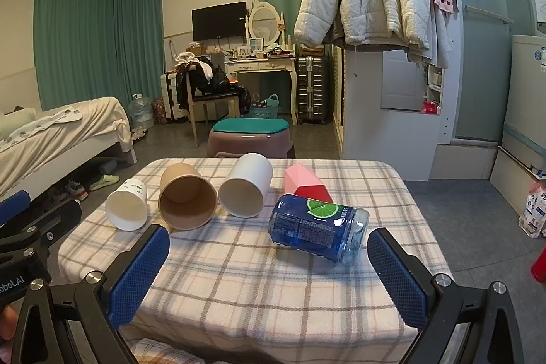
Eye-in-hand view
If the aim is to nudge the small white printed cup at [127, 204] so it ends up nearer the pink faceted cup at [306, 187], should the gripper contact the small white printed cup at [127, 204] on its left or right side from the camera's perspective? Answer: left
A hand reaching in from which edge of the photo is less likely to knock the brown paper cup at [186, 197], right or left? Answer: right
